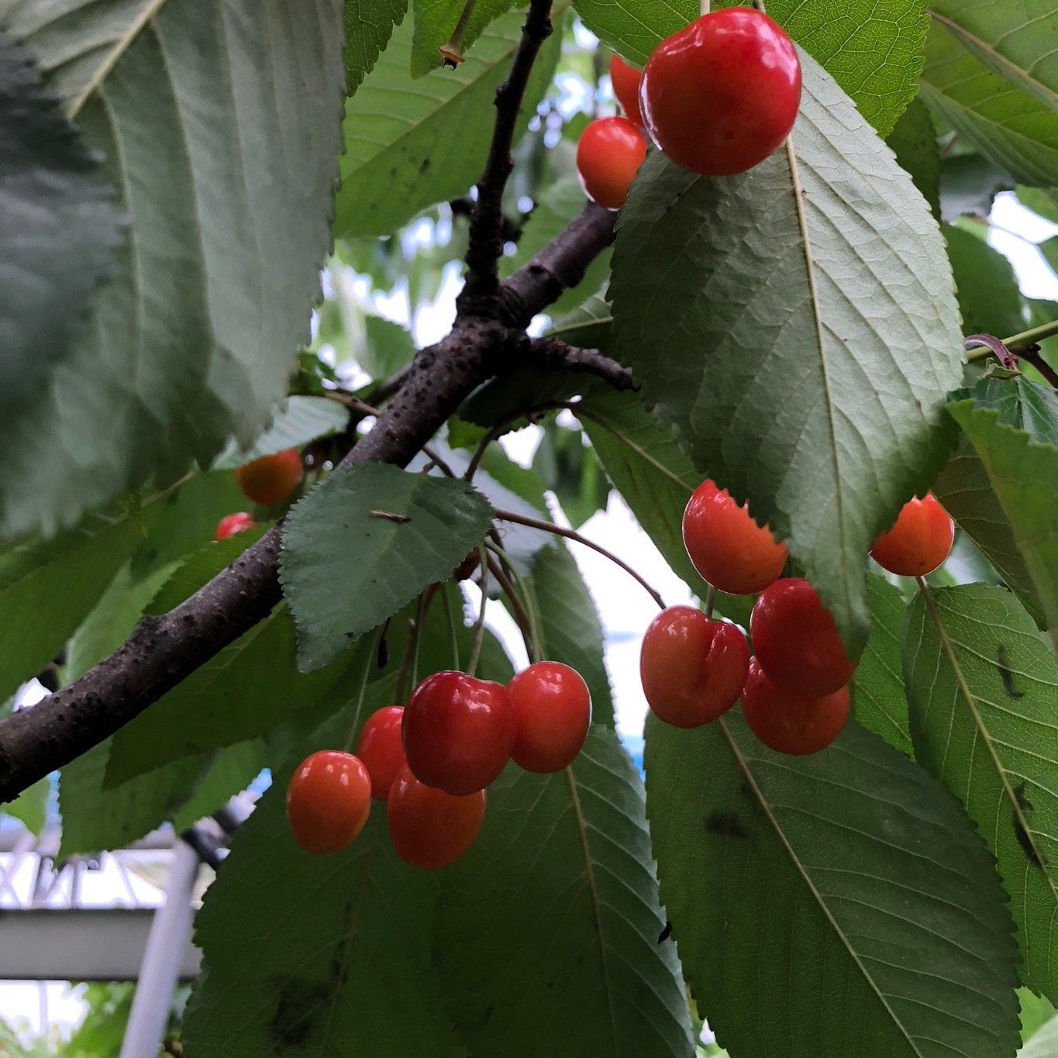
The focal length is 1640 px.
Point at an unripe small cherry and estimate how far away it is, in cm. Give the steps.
Position in the image: (692, 666)
Edges: (689, 728), (694, 609)
Apparent span = √((694 - 689)² + (728 - 609)²) = 119 px
Actual span ≈ 2.0 cm
Depth = focal length × actual span / apparent span = 1640 × 2.0 / 119 = 27.6 cm
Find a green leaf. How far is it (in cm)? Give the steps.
Position in the image: (797, 336)
Edges: (807, 60), (859, 640)
Apparent span = √((859 - 807)² + (640 - 60)²) = 582 px
Actual span ≈ 8.0 cm
Depth = focal length × actual span / apparent span = 1640 × 8.0 / 582 = 22.5 cm
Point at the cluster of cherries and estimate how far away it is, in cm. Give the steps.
Position in the image: (778, 628)
Edges: (654, 711), (937, 501)
Apparent span = √((937 - 654)² + (711 - 501)²) = 352 px
Actual span ≈ 5.5 cm
Depth = focal length × actual span / apparent span = 1640 × 5.5 / 352 = 25.6 cm
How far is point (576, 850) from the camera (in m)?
0.34
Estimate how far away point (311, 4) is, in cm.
20.8
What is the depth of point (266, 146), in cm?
19.7
